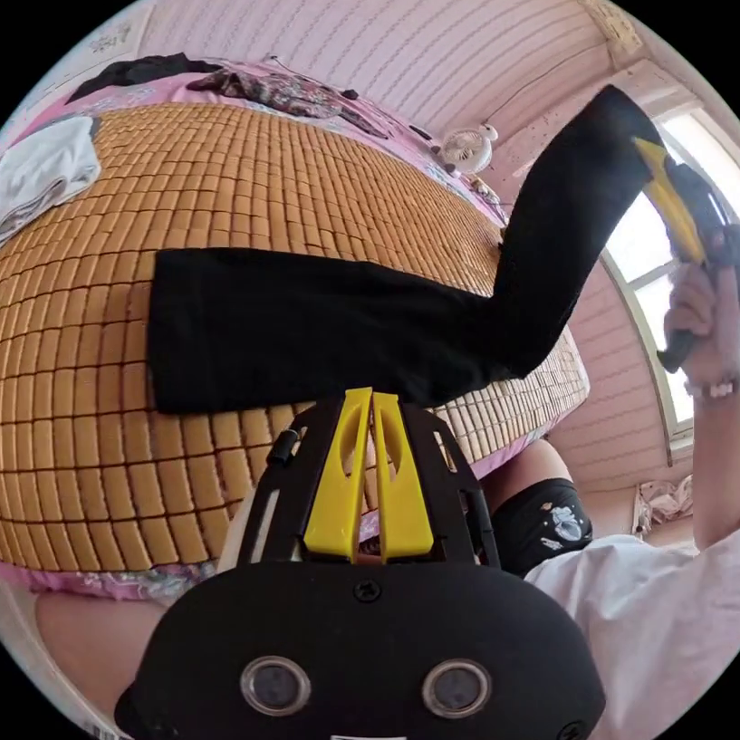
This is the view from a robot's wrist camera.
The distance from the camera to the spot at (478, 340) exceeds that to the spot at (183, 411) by 21.7 centimetres.
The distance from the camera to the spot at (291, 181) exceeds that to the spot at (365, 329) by 5.4 centimetres.
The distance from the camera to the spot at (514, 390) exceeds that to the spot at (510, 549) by 15.2 centimetres.
